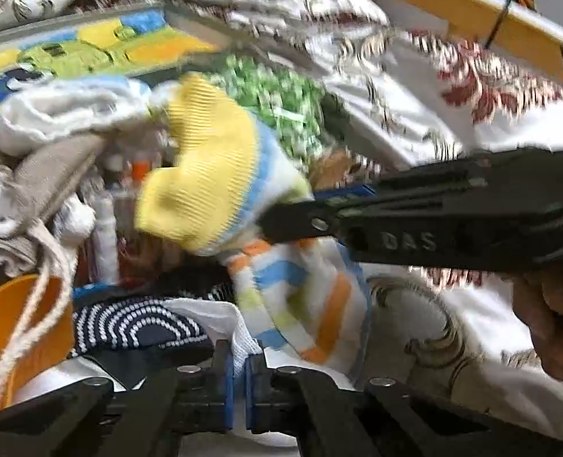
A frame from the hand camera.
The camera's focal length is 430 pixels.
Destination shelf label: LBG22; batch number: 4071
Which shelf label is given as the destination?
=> The destination shelf label is LBG22.
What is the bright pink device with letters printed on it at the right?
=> It's black, not pink; it looks like a gripper arm
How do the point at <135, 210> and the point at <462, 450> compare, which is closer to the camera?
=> the point at <462, 450>
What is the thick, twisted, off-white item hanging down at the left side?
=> A piece of rope or cord
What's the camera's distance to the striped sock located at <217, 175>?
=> about 173 millimetres
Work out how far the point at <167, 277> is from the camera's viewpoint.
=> about 223 millimetres
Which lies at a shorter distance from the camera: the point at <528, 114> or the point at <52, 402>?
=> the point at <52, 402>
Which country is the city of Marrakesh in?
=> Morocco
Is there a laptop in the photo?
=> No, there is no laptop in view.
